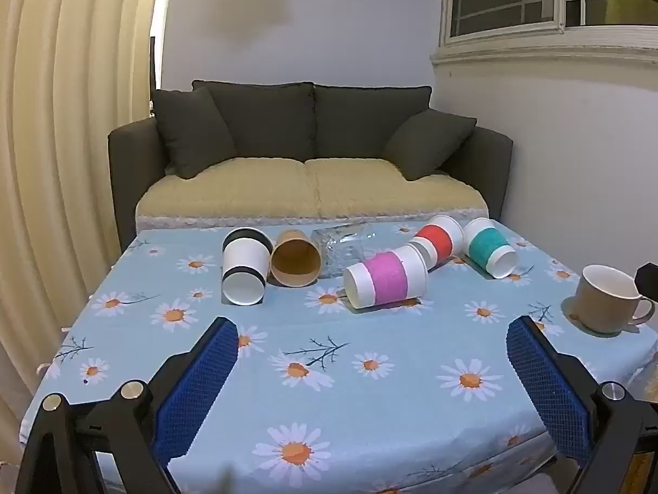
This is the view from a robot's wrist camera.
Input: Say the teal-sleeved cup seen at (489, 249) is blown rightward. Does it drift toward the middle or the edge of the image?
Output: The edge
Input: A tool is carried from the beige mug seen at (607, 301) straight over to the teal-sleeved cup seen at (489, 249). Does it head right or left in the picture?
Output: Left
Input: Suppose the image is mirrored across its vertical midline. Is the red-sleeved cup seen at (438, 239) then left or right of centre?
Output: Left
Input: For a time-of-flight sensor at the lens, would the beige mug seen at (607, 301) or the red-sleeved cup seen at (438, 239) return its echo later? Answer the beige mug seen at (607, 301) or the red-sleeved cup seen at (438, 239).
Output: The red-sleeved cup
Input: From this camera angle, which side of the red-sleeved cup seen at (438, 239) should you avoid searching to find the brown cup seen at (296, 261): left or right?
Output: Right
Input: Which of the beige mug seen at (607, 301) or the brown cup seen at (296, 261) does not have the other one to its left, from the camera's view?
Output: The brown cup
